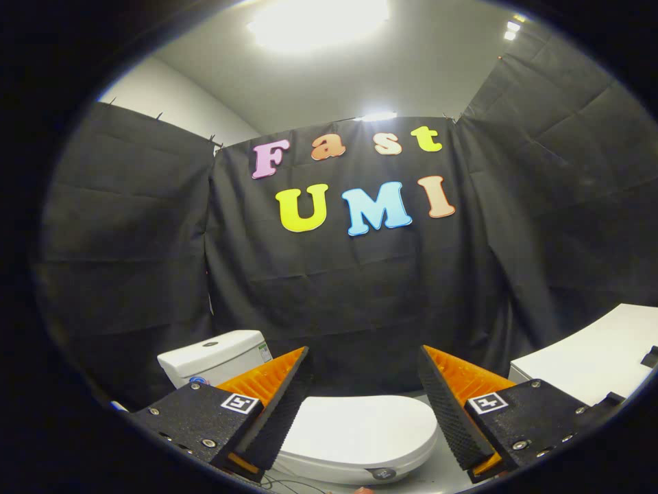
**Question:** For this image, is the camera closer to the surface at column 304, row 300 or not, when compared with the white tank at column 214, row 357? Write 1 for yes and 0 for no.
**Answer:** 0

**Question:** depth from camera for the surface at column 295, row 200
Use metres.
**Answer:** It's roughly 1.318 metres from the lens.

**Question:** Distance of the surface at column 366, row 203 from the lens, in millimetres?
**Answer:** 1212 millimetres or so.

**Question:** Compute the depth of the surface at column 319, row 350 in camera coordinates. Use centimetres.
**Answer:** It's 105.0 centimetres away.

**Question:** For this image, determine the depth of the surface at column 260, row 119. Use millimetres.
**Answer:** The surface at column 260, row 119 sits about 2584 millimetres away.

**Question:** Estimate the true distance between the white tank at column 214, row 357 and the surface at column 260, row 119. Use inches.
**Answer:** Approximately 128.8 inches.

